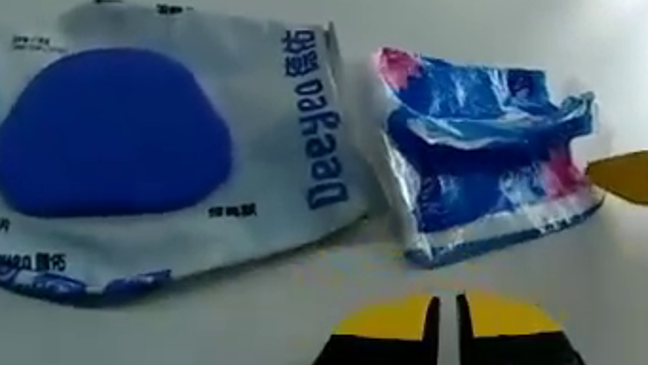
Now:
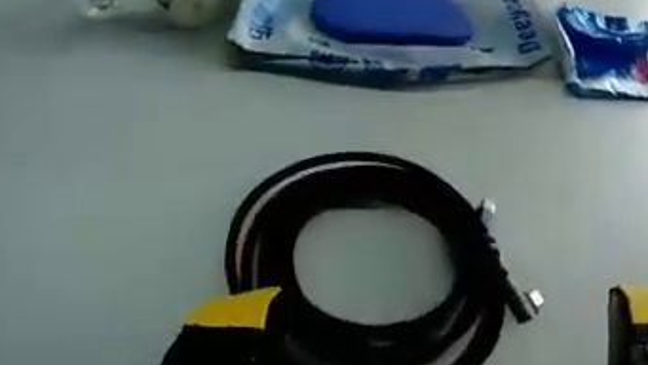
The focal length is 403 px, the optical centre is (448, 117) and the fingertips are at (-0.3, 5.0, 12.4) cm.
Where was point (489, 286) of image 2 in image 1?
out of view
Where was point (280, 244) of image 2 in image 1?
out of view
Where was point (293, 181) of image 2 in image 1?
out of view
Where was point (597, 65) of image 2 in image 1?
[473, 187]
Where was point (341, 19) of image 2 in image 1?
[19, 178]
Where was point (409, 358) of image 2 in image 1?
out of view
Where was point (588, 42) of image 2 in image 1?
[453, 155]
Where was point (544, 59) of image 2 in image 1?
[355, 221]
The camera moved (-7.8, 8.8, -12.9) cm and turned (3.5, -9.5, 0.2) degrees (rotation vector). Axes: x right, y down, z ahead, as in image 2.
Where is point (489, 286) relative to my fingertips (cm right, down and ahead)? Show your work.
In image 1: out of view, so can't triangulate
Depth by eye ≈ 15.9 cm
Right of the camera ≈ 1.7 cm
Down from the camera ≈ 7.2 cm
Offset = (right, down, depth) - fingertips = (1.7, 7.2, 15.9) - (-0.3, 5.0, 12.4) = (2.0, 2.2, 3.5) cm
Between the fingers? no
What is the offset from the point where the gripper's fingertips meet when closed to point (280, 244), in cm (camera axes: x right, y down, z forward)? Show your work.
In image 1: out of view, so can't triangulate
Depth by eye ≈ 14.7 cm
Right of the camera ≈ -6.8 cm
Down from the camera ≈ 5.2 cm
Offset = (right, down, depth) - fingertips = (-6.8, 5.2, 14.7) - (-0.3, 5.0, 12.4) = (-6.5, 0.2, 2.3) cm
Between the fingers? no
